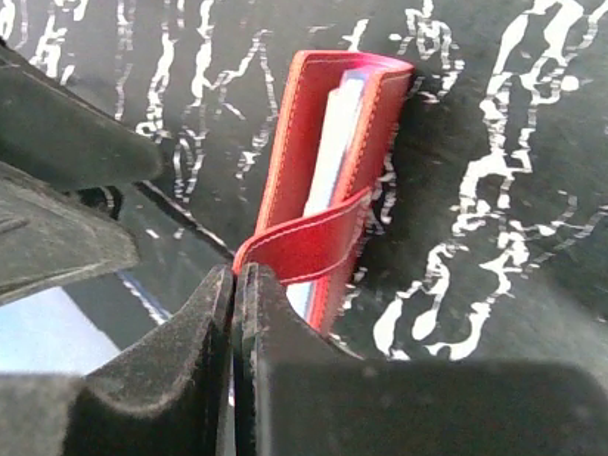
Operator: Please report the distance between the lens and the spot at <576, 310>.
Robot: About 21.0 centimetres.
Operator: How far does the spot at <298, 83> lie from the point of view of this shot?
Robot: About 19.0 centimetres.
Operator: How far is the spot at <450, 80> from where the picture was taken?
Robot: About 22.7 centimetres.
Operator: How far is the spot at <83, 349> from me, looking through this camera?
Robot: About 45.3 centimetres.
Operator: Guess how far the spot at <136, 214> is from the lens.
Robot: About 38.5 centimetres.
